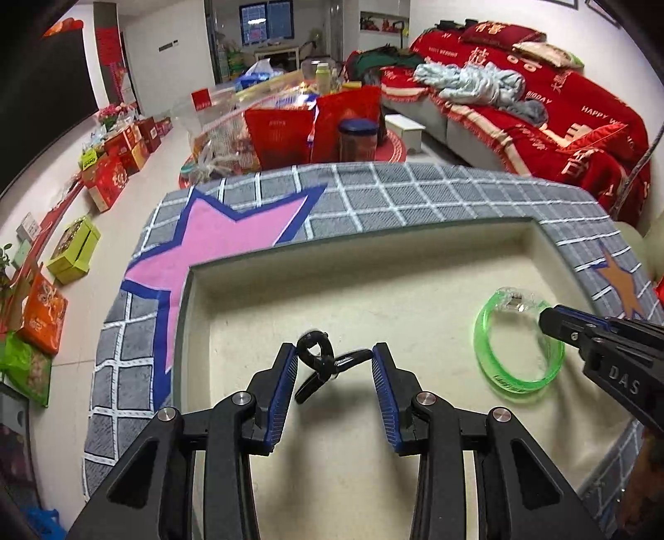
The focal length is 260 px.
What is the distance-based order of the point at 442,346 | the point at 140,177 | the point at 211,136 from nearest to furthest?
the point at 442,346
the point at 211,136
the point at 140,177

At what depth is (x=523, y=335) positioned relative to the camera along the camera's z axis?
147 mm

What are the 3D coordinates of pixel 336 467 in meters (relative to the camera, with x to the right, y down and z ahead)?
(0.001, 0.094, 0.109)

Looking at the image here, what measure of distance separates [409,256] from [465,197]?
0.473 ft

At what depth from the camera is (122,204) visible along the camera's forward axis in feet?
4.161

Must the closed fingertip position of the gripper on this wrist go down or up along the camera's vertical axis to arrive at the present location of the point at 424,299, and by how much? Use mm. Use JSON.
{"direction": "up", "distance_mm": 25}

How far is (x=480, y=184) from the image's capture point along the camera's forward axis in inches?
10.49

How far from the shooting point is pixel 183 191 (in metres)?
0.261

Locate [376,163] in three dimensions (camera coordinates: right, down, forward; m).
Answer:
(0.048, -0.141, 0.273)

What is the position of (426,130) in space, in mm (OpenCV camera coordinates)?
(592, -992, 1362)

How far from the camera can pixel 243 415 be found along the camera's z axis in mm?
69

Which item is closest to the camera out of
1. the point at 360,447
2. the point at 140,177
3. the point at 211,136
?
the point at 360,447

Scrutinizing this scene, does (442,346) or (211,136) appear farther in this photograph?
(211,136)

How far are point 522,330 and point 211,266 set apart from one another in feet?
0.722

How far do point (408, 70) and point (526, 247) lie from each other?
7.433 feet

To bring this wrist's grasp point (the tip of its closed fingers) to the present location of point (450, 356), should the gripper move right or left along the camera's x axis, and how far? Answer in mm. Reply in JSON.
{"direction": "right", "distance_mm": 72}

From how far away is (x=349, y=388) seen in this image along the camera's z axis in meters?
0.134

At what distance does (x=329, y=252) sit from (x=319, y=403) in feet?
0.298

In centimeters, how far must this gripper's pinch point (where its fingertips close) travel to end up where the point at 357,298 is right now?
4.8

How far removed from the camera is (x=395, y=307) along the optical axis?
16.4cm

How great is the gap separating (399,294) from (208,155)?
541 millimetres

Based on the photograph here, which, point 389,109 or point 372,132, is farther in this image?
point 389,109

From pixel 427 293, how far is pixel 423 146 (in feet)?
5.582

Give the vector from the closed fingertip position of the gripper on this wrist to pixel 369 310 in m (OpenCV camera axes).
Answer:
(0.022, -0.018, 0.032)

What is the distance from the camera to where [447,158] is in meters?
1.354

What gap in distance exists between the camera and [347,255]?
0.542 ft

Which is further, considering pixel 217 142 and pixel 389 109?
pixel 389 109
